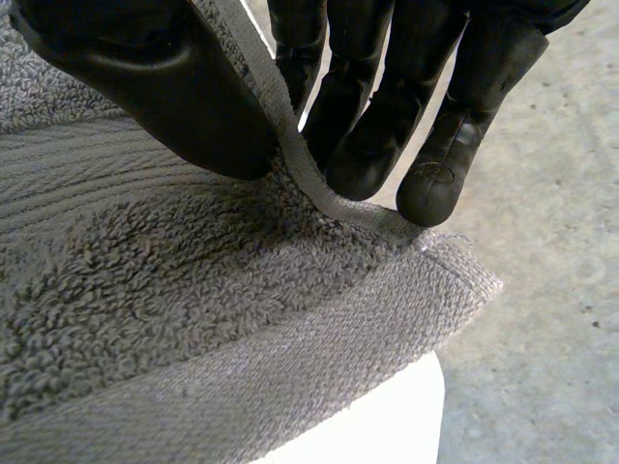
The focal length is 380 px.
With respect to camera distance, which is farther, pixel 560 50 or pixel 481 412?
pixel 481 412

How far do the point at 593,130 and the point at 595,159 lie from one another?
0.034 metres

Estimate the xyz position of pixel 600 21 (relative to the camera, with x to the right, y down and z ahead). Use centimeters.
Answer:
(33.0, -23.3, 42.4)

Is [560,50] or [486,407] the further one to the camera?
[486,407]

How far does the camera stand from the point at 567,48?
1.444 ft

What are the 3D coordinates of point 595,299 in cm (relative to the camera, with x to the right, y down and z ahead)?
(36.7, 8.9, 47.9)

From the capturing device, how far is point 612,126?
0.438 metres

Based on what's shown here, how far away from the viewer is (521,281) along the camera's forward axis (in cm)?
50.9

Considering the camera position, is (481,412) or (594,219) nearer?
(594,219)

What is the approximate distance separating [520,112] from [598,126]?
0.084 metres

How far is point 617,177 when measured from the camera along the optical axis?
1.461ft

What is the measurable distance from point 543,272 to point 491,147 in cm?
17.7

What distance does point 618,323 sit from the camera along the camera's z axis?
0.474 metres

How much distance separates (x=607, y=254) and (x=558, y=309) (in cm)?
9.1

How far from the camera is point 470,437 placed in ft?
1.900

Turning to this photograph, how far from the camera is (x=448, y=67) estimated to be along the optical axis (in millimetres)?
493

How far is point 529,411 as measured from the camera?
536 millimetres

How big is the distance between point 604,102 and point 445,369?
1.340 feet

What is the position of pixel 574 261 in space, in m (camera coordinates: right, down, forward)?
(0.342, 0.042, 0.480)

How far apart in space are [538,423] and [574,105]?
0.432 meters

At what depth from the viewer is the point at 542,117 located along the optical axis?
46.3 cm
